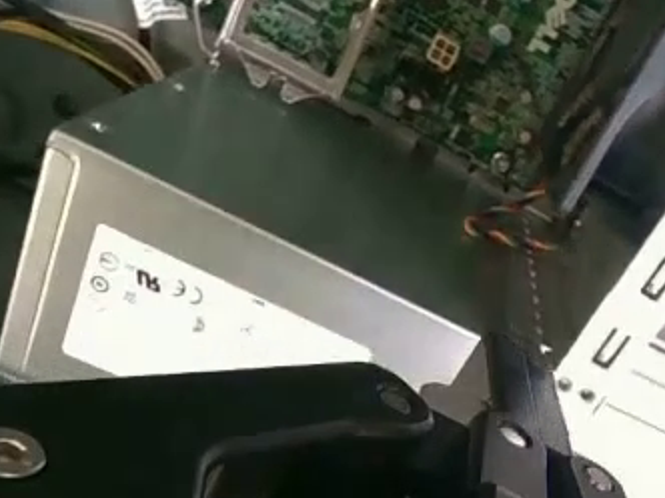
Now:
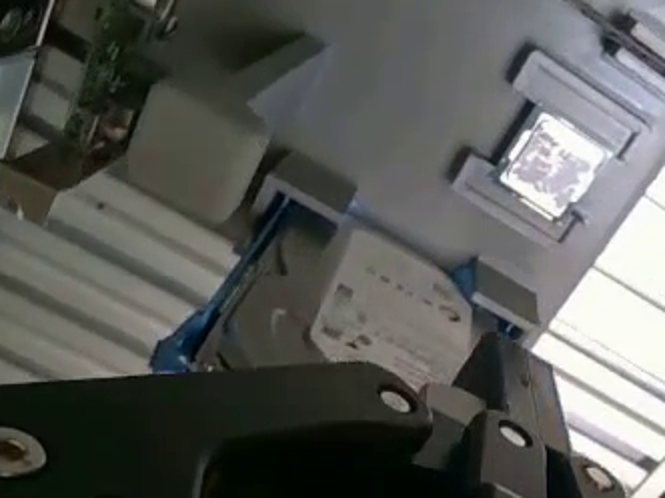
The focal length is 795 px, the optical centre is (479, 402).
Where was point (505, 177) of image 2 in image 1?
out of view
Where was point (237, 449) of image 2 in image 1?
on the gripper
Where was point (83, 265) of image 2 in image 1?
hidden
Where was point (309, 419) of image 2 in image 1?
on the gripper
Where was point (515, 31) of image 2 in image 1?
out of view
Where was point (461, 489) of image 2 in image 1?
on the gripper
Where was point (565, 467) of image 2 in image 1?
on the gripper
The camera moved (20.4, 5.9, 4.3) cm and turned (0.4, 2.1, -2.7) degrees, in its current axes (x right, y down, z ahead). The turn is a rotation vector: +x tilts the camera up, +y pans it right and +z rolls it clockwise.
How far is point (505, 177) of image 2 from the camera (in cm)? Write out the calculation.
Same point in image 1: out of view, so can't triangulate
Estimated depth ≈ 32.7 cm
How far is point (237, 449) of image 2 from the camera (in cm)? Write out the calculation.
Same point in image 1: it moves with the camera, so can't triangulate
Estimated depth ≈ 8.8 cm
